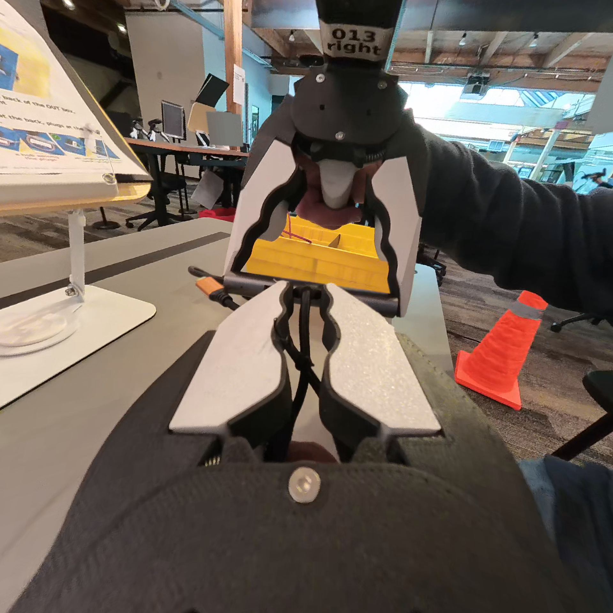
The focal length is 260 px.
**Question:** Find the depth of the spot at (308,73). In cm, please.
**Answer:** In this image, the depth of the spot at (308,73) is roughly 17.0 cm.

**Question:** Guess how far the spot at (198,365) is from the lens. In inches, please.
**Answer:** Seen from the camera, the spot at (198,365) lies at a depth of 3.1 in.

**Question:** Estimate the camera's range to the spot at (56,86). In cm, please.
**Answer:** The z-distance from the camera to the spot at (56,86) is 30.1 cm.

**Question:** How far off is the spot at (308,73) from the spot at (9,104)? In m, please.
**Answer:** The distance of the spot at (9,104) from the spot at (308,73) is about 0.311 m.

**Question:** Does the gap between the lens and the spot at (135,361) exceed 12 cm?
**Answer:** Yes

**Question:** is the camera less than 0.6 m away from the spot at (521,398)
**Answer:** No

